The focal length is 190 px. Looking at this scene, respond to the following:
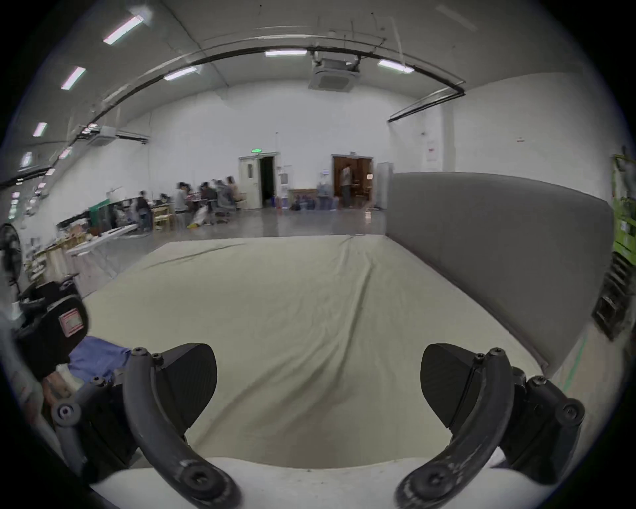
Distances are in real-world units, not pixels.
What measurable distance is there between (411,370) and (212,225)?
5222 millimetres

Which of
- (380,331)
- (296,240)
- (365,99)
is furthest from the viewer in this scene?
(365,99)

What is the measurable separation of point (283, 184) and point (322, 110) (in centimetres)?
329.6

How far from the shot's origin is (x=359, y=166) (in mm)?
7042

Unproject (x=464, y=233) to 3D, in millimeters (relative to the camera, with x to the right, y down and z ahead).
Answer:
(619, -91, 634)

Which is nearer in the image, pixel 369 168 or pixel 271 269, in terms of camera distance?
pixel 271 269

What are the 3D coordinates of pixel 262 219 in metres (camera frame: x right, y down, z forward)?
(-1.537, -0.968, 5.020)

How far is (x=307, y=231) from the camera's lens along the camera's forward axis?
3.73m

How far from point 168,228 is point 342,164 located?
6479mm

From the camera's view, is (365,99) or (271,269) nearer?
(271,269)

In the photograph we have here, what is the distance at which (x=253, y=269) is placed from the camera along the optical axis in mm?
904

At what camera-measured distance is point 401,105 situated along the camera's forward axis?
576.8 centimetres

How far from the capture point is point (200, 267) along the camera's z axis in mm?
920

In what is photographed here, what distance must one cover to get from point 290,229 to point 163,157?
690.5 cm

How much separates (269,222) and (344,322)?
14.524 feet

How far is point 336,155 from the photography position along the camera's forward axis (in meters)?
6.46

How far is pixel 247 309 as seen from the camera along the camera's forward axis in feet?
2.01

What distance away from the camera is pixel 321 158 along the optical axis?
6419mm

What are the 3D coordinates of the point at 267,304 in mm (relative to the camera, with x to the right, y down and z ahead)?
(-180, 176, 643)

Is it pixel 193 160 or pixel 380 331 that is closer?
pixel 380 331

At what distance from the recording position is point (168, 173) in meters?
5.66

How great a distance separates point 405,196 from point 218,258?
1.23 metres

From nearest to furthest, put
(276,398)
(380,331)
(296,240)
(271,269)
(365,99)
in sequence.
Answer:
1. (276,398)
2. (380,331)
3. (271,269)
4. (296,240)
5. (365,99)
